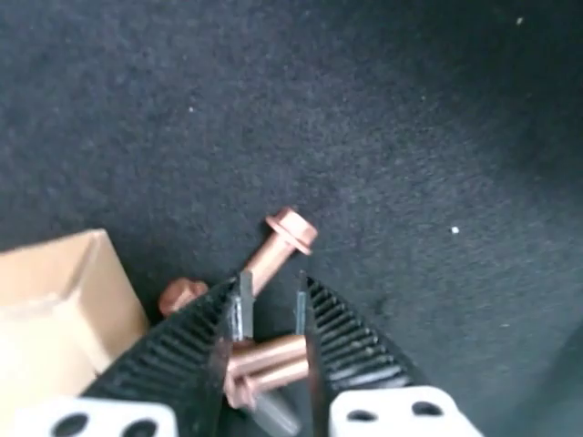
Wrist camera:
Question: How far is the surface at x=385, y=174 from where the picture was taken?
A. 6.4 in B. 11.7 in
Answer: A.

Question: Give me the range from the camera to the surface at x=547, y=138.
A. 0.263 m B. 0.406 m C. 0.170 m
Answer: C.

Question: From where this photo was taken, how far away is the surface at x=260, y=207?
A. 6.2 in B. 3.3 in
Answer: A.

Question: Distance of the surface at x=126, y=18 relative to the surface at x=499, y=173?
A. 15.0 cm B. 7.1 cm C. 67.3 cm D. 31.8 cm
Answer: A.

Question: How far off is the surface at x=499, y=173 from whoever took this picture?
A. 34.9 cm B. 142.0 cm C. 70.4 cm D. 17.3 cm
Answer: D.

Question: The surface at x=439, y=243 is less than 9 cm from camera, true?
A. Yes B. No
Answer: B.

